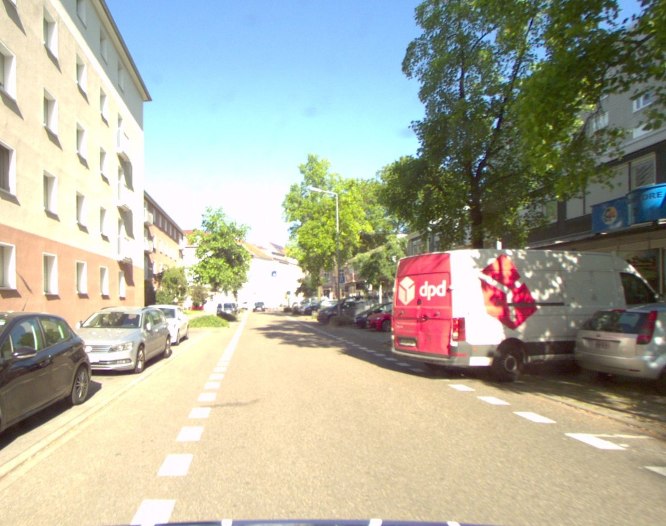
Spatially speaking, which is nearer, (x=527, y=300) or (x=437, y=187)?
(x=527, y=300)

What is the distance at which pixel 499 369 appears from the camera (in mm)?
9024

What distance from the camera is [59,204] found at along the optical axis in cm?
1428

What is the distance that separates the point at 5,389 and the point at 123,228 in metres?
20.4

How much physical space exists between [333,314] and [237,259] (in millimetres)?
7483

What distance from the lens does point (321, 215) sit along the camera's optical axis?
3960cm

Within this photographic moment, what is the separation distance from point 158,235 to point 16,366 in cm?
4518

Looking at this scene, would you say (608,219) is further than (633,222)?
Yes

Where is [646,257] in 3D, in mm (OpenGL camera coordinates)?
(10187, 64, -18165)

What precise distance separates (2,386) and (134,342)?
194 inches

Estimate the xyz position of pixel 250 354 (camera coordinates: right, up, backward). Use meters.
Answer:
(-2.74, -2.92, -13.74)

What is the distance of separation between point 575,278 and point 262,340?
12.1m

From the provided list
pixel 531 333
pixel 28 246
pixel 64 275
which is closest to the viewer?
pixel 531 333

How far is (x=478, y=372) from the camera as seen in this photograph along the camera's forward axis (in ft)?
28.7

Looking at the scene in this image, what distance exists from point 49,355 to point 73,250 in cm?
1219

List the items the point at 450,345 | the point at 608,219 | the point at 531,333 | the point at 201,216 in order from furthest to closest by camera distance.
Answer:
the point at 201,216 → the point at 608,219 → the point at 531,333 → the point at 450,345

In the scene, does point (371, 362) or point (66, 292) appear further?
point (66, 292)

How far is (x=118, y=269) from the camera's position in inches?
821

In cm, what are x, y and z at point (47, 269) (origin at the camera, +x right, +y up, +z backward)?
(-1008, -16, -1371)

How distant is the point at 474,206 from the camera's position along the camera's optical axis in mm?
16817

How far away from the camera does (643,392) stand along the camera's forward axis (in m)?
9.50

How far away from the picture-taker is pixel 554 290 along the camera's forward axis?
994cm

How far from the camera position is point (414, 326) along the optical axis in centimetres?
949
